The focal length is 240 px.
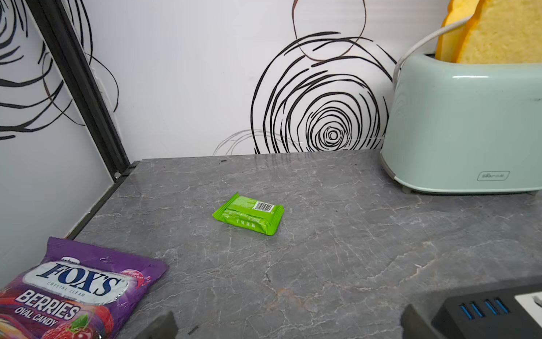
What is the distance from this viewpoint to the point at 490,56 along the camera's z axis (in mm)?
265

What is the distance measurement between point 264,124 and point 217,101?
96mm

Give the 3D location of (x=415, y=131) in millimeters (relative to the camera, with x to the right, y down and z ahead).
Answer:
(187, -45, 306)

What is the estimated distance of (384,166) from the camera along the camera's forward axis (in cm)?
38.0

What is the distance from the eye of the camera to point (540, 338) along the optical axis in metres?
0.156

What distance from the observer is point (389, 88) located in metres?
0.459

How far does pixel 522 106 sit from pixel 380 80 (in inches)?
8.88

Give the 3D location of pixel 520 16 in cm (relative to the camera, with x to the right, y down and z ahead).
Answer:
(25.4, -14.5, 24.2)

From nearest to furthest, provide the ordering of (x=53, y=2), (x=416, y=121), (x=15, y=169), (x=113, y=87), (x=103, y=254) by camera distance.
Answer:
(x=103, y=254)
(x=416, y=121)
(x=15, y=169)
(x=53, y=2)
(x=113, y=87)

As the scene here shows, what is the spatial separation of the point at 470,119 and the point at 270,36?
31.4 cm

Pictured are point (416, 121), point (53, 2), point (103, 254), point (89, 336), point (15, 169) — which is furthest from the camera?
point (53, 2)

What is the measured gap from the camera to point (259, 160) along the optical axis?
0.459 m

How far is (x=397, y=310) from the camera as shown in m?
0.211

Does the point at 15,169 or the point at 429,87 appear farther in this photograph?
the point at 15,169

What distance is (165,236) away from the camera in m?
0.313

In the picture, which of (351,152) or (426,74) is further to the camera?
(351,152)

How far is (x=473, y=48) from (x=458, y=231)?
0.197m

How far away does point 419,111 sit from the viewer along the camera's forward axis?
11.66 inches

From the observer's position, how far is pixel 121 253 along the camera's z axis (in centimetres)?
27.3

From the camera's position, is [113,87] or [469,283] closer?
[469,283]

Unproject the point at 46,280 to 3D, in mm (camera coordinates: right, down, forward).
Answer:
(-206, 97, 232)

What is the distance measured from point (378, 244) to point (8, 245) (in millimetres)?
443

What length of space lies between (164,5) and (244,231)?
0.347 metres
